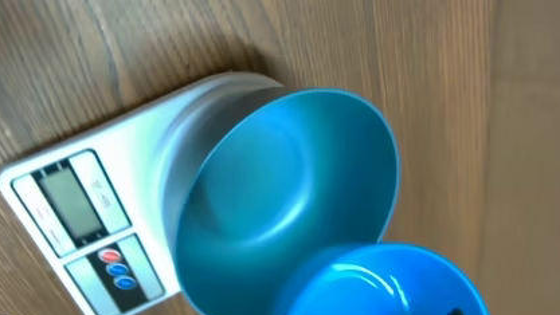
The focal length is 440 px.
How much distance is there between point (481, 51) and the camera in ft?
1.584

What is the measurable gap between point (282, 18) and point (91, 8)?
13.8 centimetres

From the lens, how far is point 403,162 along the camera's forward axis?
0.479 metres

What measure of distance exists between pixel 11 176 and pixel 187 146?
10.8cm

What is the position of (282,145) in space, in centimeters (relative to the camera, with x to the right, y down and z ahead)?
(0.1, -0.8, 32.2)

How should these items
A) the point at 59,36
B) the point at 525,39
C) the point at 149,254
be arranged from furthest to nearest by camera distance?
1. the point at 525,39
2. the point at 149,254
3. the point at 59,36

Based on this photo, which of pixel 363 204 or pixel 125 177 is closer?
pixel 125 177

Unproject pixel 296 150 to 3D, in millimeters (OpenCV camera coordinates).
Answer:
(11, -5, 329)

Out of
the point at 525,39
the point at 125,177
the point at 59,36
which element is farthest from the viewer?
the point at 525,39

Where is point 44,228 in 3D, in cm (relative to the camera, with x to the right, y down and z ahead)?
(-15.4, 4.6, 26.8)

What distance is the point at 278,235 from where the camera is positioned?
34.7cm

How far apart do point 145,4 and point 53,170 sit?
11.9cm

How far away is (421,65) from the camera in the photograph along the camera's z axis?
17.27 inches

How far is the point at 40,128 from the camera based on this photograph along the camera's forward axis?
26.1 cm

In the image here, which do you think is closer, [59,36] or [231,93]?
[59,36]

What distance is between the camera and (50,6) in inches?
9.57

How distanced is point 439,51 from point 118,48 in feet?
1.017

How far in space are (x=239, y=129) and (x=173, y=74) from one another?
0.196 feet

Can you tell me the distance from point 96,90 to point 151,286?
0.154 metres

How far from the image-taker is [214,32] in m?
0.307

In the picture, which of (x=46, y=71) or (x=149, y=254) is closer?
(x=46, y=71)

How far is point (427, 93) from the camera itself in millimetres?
459

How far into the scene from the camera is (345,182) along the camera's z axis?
33.1 cm
